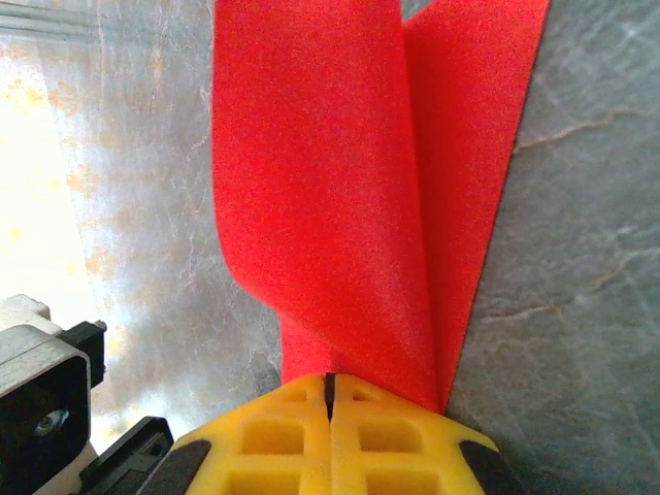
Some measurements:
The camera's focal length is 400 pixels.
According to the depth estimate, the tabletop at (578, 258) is 5 centimeters from the camera.
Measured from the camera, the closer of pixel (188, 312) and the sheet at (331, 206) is the sheet at (331, 206).
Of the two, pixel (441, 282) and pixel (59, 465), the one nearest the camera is pixel (441, 282).
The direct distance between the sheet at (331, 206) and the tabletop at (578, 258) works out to 4 centimeters.
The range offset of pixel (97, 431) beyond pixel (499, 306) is 58 centimeters.
